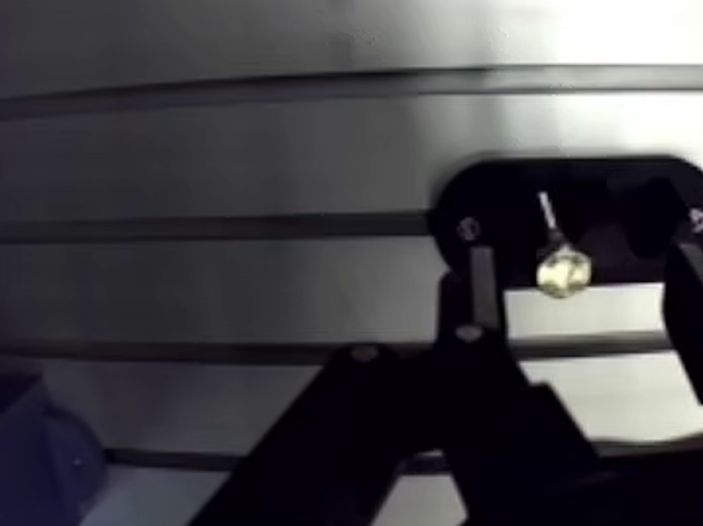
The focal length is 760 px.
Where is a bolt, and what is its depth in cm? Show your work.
Pixel: (558, 262)
Endpoints: (564, 244), (564, 297)
Span in the image = 297 - 244 = 53 px
Physical span ≈ 1.6 cm
Depth = focal length * physical span / span in the image = 760 * 1.6 / 53 = 22.9 cm
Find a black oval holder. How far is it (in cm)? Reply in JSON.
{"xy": [627, 199], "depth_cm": 24.7}
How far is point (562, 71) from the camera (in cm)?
26.3
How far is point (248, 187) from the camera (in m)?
0.263
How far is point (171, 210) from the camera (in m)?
0.264
